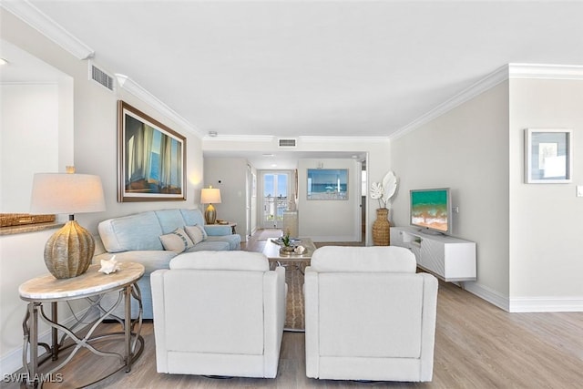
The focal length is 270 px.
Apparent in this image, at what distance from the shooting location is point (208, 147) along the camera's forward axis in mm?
5793

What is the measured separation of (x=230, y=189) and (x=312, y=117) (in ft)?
12.1

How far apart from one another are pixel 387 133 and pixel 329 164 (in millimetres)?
2074

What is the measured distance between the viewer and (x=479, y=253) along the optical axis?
322 centimetres

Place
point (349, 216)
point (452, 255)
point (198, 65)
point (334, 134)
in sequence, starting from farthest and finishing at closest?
1. point (349, 216)
2. point (334, 134)
3. point (452, 255)
4. point (198, 65)

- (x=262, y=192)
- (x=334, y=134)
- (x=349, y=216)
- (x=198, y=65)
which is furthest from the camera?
(x=262, y=192)

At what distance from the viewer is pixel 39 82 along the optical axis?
2.29 meters

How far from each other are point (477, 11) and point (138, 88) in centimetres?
343

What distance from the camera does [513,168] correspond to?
2793mm

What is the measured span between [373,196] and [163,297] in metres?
4.82

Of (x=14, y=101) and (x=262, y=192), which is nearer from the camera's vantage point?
(x=14, y=101)

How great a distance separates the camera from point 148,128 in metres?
3.64

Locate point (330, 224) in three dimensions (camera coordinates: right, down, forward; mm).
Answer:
(1042, 809, 7355)

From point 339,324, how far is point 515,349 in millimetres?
1620

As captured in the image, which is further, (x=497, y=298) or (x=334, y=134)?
(x=334, y=134)

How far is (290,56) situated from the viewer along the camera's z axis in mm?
2512

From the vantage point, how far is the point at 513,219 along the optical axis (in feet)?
9.15

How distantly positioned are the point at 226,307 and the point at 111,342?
1.40m

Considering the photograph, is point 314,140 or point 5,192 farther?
point 314,140

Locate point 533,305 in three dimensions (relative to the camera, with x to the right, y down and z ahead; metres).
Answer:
(2.49, 1.14, 2.81)

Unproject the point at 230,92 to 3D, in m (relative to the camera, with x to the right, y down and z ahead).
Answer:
(-0.77, -1.27, 3.41)

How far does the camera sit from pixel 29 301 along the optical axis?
5.08 ft

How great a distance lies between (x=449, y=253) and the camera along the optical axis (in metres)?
3.21
